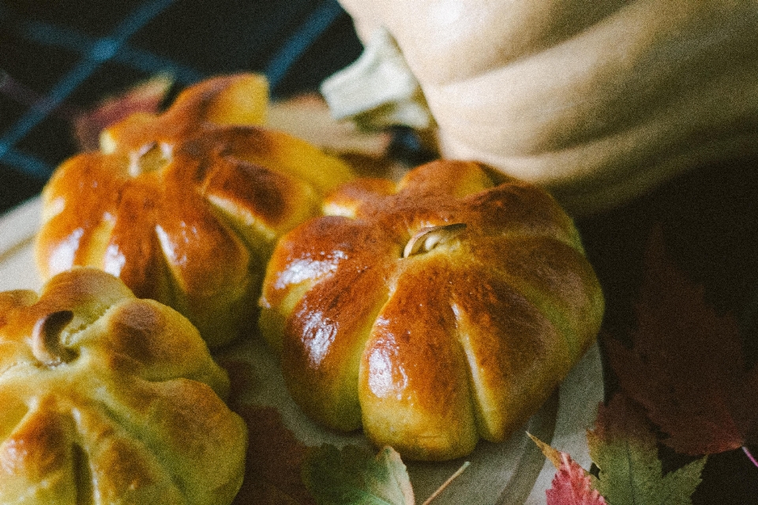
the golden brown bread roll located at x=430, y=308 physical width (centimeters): 8.0
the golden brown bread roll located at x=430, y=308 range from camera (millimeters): 240
